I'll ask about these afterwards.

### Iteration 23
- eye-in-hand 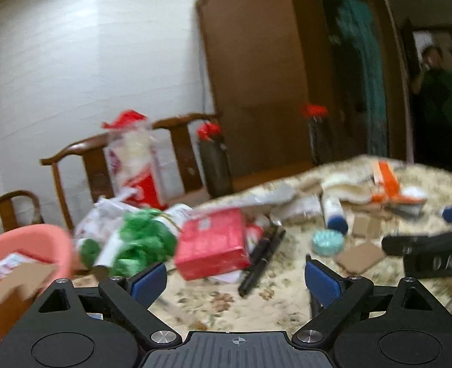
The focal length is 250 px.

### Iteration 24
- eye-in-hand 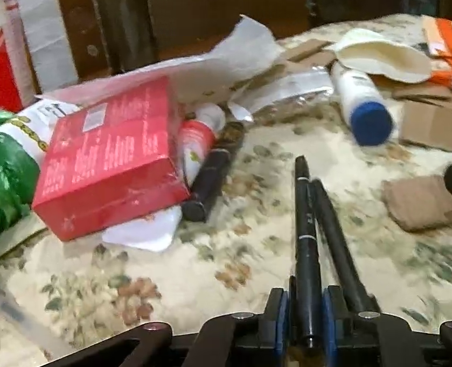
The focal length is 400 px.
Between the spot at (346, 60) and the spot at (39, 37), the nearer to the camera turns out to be the spot at (346, 60).
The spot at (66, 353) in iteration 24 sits 6.6 inches from the camera.
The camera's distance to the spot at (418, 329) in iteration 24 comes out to 5.8 inches.
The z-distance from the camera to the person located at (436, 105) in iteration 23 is 58.0 inches.
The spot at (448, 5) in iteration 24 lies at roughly 45.9 inches from the camera.
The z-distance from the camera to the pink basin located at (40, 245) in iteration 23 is 9.9 inches.
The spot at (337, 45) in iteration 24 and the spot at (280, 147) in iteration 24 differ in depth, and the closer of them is the spot at (280, 147) in iteration 24.
